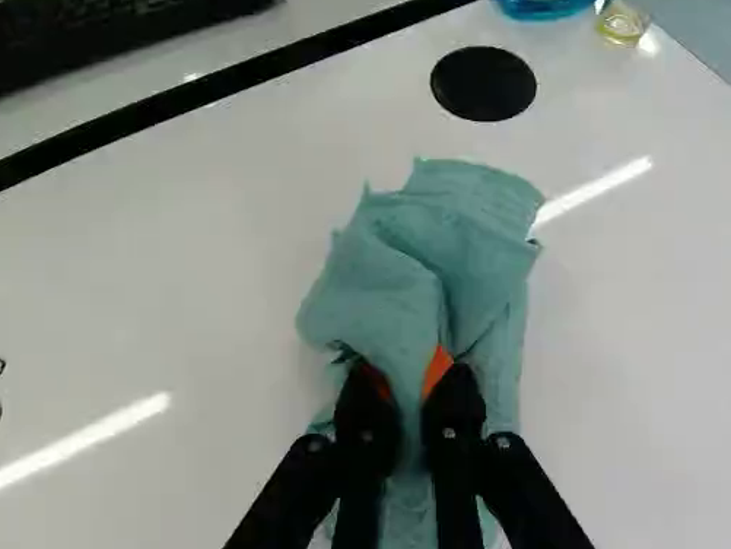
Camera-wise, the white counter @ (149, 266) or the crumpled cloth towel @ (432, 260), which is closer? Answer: the crumpled cloth towel
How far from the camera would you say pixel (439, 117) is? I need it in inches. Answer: about 11.5 in
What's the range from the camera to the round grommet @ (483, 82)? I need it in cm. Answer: about 29.9 cm
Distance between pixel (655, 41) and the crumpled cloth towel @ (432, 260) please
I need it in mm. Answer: about 351 mm
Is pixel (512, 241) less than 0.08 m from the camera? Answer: no
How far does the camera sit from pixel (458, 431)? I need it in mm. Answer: about 119 mm
